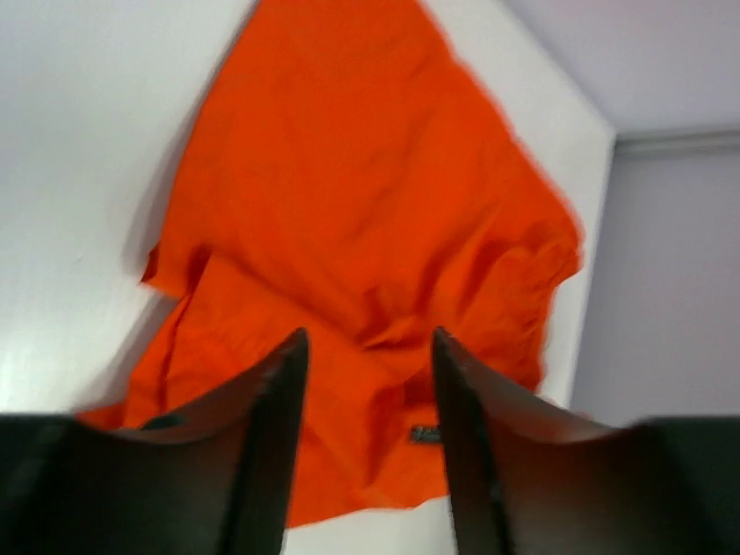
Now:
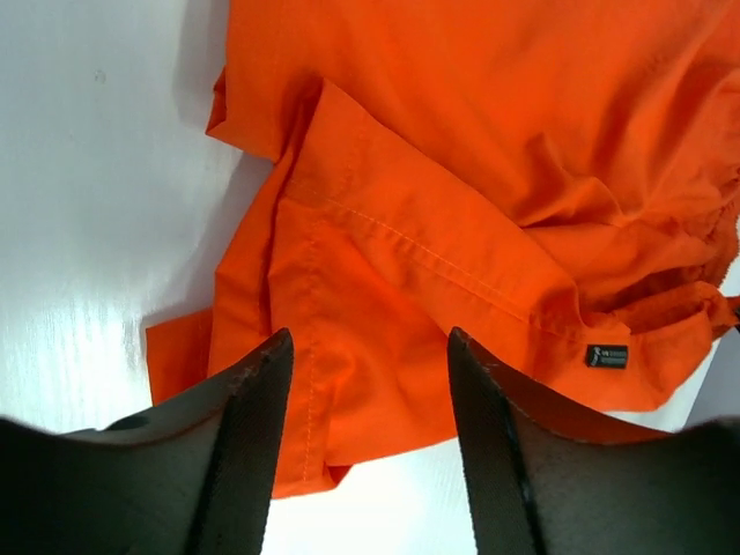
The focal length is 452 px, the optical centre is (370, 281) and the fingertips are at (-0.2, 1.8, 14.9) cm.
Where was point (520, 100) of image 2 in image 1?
[358, 265]
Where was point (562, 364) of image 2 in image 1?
[391, 443]
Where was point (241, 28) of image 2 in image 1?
[169, 222]
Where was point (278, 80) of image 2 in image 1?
[186, 249]
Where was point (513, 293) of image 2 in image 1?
[352, 389]
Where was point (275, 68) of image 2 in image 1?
[186, 242]
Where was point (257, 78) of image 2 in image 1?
[174, 248]
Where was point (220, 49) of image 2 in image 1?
[157, 230]
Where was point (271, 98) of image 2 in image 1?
[181, 260]
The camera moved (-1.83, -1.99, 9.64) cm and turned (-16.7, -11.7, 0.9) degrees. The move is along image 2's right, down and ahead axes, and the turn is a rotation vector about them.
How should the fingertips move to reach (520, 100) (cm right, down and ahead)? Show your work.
Match in image 1: (358, 265)
Lens distortion: small
Corrected for the turn = (358, 265) rotated by (16.7, 11.7, -0.9) degrees = (452, 125)
Disparity in x = 452 - 520 = -68 px
Pixels from centre = 452 - 370 = 82 px
Depth = (focal length × move right - pixels from centre × move ahead) / disparity = (452 × (-1.83) - 82 × 9.64) / (-68) = (-827.16 - 790.48) / (-68) = -1617.64 / (-68) = 23.8 cm
Right of the camera ≈ 8.0 cm
Down from the camera ≈ -9.7 cm
From the fingertips = (right, down, depth) - fingertips = (8.0, -9.7, 23.8) - (-0.2, 1.8, 14.9) = (8.2, -11.5, 8.9) cm
Between the fingers? no
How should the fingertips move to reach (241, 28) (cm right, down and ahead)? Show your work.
Match in image 1: (169, 222)
Lens distortion: small
Corrected for the turn = (169, 222) rotated by (16.7, 11.7, -0.9) degrees = (259, 90)
Disparity in y = 90 - 28 = 62 px
Pixels from centre = 90 - 281 = -191 px
Depth = (focal length × move down - pixels from centre × move ahead) / disparity = (452 × (-1.99) - (-191) × 9.64) / 62 = (-899.48 - (-1841.24)) / 62 = 941.76 / 62 = 15.2 cm
Right of the camera = (x - centre x) × depth / focal length = (241 - 370) × 15.2 / 452 = -4.3 cm
Down from the camera = (y - centre y) × depth / focal length = (28 - 281) × 15.2 / 452 = -8.5 cm
From the fingertips = (right, down, depth) - fingertips = (-4.3, -8.5, 15.2) - (-0.2, 1.8, 14.9) = (-4.1, -10.3, 0.3) cm
Between the fingers? no
